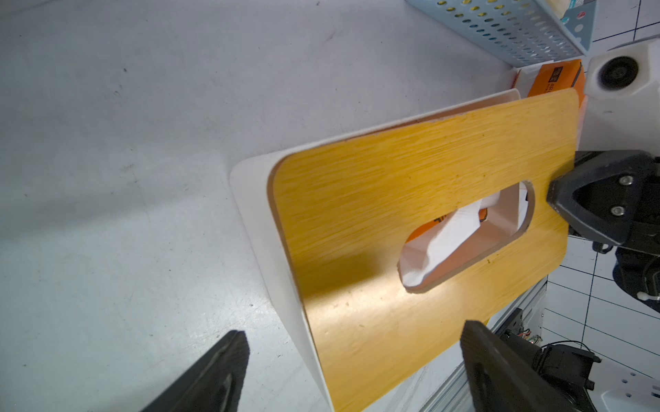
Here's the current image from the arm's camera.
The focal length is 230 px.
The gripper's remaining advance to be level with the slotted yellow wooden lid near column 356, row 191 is 0.02 m.
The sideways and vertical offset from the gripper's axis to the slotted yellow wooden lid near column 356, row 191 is 0.01 m to the right and 0.05 m up.
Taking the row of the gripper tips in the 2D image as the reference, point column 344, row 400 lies below it.
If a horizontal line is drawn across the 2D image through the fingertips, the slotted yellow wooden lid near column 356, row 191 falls above it.
